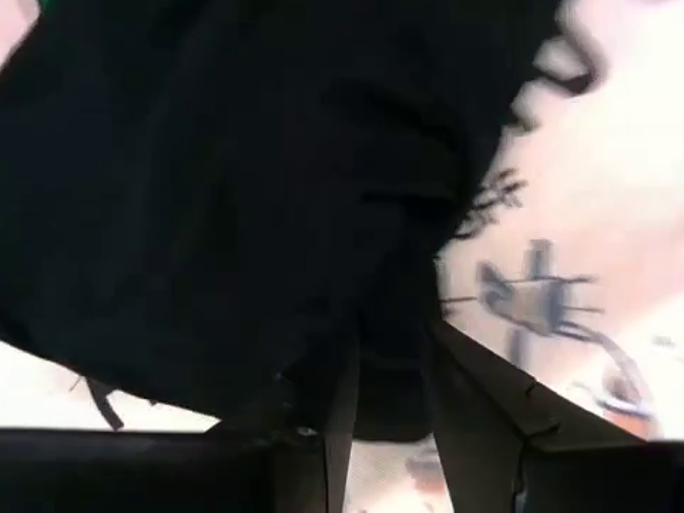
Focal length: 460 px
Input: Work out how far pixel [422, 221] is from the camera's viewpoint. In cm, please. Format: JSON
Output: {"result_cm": 15.2}
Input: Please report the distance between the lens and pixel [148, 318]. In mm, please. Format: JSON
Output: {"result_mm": 159}
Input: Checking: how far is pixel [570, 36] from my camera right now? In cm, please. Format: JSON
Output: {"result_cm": 14.7}
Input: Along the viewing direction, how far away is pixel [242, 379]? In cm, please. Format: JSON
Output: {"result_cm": 15.8}
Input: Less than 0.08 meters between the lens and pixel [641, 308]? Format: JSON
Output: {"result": false}
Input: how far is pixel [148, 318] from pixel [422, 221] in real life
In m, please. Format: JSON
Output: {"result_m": 0.100}
